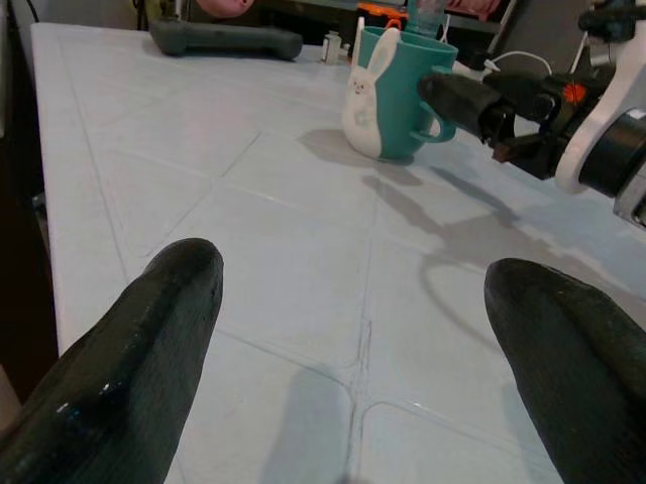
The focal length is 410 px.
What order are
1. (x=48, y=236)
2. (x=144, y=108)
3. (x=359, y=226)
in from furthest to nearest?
(x=144, y=108), (x=359, y=226), (x=48, y=236)

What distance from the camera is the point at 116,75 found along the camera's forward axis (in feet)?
1.388

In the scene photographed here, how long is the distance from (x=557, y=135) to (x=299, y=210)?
0.156 meters

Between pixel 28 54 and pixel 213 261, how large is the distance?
21.69 inches

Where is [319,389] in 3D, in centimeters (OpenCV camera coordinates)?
(-0.2, 5.8, 15.7)

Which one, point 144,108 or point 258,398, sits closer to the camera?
point 258,398

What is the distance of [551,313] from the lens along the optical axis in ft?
0.246

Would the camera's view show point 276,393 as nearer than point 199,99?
Yes

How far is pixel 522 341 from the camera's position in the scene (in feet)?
0.273

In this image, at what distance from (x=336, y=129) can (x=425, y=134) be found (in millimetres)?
103

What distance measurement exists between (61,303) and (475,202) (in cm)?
28.3

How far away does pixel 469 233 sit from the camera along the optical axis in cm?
27.9

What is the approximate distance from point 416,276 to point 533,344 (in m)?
0.149

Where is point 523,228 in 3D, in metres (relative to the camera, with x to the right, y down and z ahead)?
(0.148, -0.009, 0.301)

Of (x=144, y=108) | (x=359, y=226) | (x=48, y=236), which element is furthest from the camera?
(x=144, y=108)

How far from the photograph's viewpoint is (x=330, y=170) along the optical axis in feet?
1.047

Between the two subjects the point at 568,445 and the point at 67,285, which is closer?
the point at 568,445

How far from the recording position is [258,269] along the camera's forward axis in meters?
0.208

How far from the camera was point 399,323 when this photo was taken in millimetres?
195

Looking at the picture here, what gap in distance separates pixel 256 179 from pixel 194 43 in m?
0.336

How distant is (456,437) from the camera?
15.1 centimetres

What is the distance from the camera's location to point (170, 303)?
0.070 meters

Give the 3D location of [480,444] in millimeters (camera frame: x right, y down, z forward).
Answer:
(58, 76, 150)
